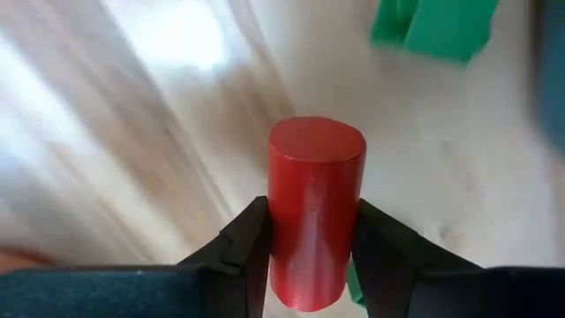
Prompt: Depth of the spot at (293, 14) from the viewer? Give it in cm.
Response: 9.7 centimeters.

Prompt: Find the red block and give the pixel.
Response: (315, 212)

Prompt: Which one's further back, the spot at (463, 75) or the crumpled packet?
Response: Not in frame.

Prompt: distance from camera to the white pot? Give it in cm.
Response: Not visible.

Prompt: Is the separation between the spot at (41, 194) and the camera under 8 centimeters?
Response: No.

